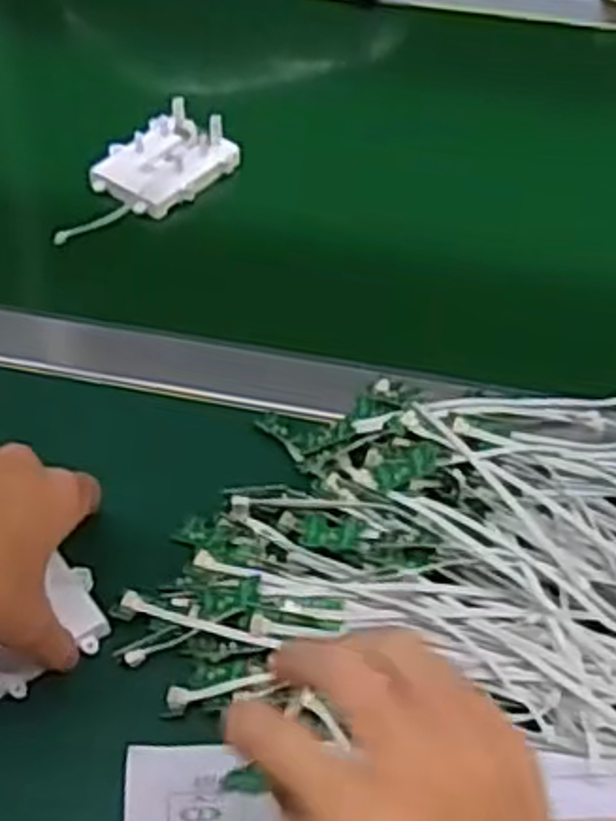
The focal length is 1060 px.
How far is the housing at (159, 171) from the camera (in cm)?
68.5
